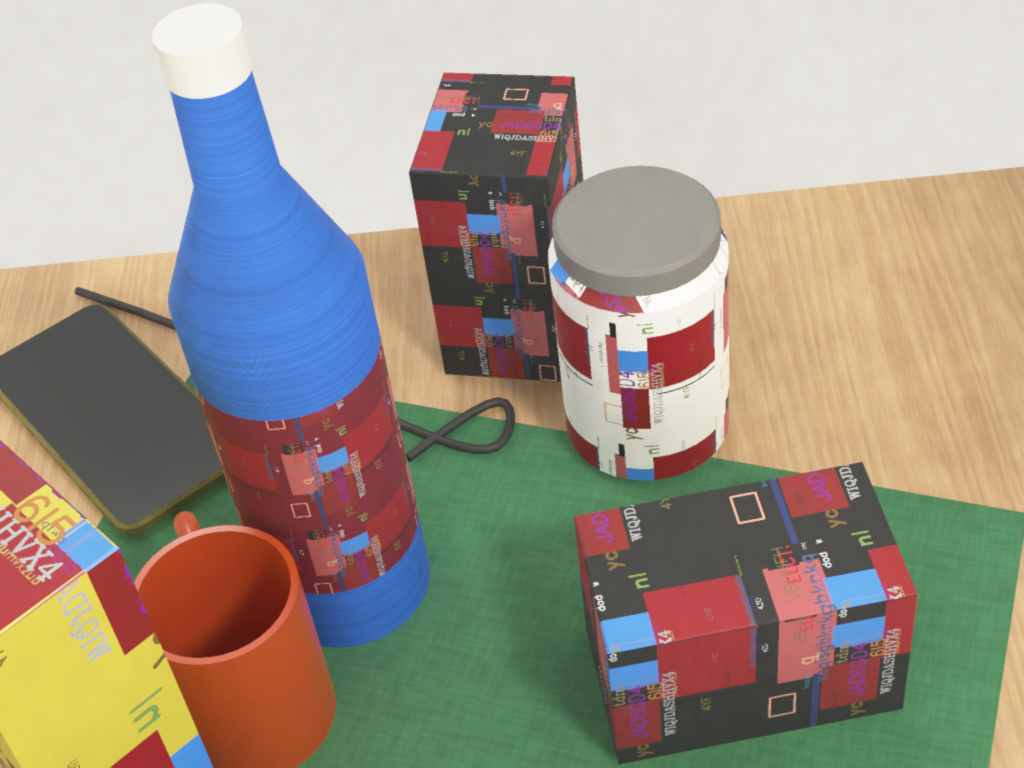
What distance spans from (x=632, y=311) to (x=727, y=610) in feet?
0.46

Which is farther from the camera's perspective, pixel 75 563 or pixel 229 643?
pixel 229 643

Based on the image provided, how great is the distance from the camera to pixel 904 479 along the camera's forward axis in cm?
78.2

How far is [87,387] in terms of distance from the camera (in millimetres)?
864

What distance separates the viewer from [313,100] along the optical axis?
85.90 inches

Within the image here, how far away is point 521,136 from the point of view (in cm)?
77.1

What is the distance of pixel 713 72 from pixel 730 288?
4.308ft

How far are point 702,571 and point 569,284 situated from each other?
143 millimetres

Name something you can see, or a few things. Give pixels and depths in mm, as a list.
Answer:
- mug [224,613]: 724 mm
- phone [112,418]: 847 mm

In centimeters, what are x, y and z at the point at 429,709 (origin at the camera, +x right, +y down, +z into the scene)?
(-3.5, 13.9, 71.9)

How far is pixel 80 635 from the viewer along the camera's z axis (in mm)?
532

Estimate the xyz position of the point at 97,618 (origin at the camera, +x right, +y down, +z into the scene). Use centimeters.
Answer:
(-13.2, 7.5, 53.4)

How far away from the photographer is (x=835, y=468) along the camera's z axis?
0.69m

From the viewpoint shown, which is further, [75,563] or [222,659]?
[222,659]

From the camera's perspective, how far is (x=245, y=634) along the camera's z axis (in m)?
0.74

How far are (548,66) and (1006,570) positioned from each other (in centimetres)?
153.5

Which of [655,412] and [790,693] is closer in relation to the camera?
[790,693]

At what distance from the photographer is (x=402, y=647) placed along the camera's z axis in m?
0.74
